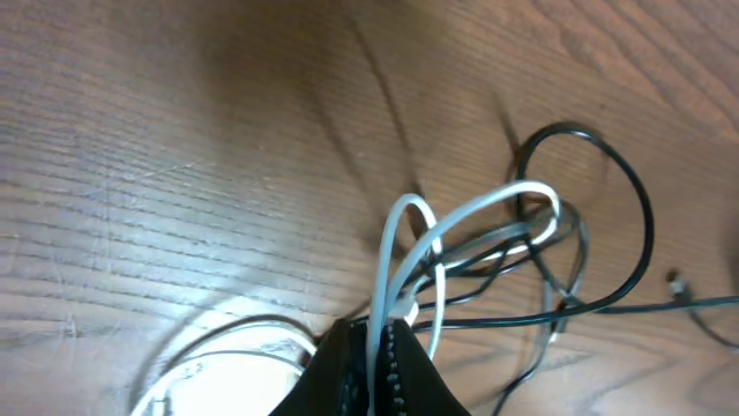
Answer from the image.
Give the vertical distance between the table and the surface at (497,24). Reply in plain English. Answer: It's 0.0 cm up.
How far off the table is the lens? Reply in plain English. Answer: The camera is at 17.2 cm.
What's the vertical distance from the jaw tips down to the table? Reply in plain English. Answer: The drop is 9.2 cm.
